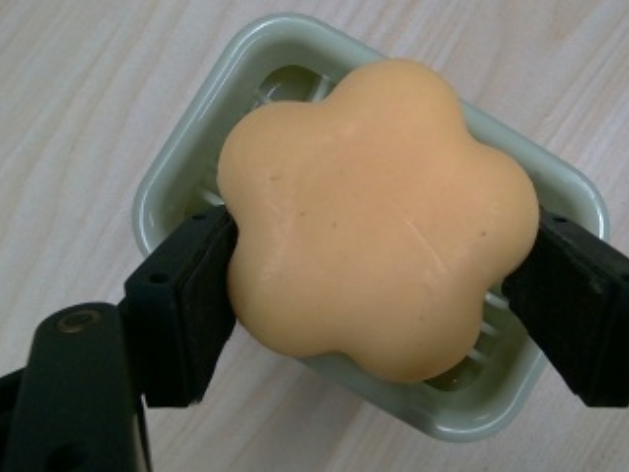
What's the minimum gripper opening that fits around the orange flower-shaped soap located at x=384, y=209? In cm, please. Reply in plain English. The physical width of the orange flower-shaped soap located at x=384, y=209 comes out to 5.5 cm.
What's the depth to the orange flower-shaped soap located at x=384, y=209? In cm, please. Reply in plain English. Seen from the camera, the orange flower-shaped soap located at x=384, y=209 lies at a depth of 7.7 cm.
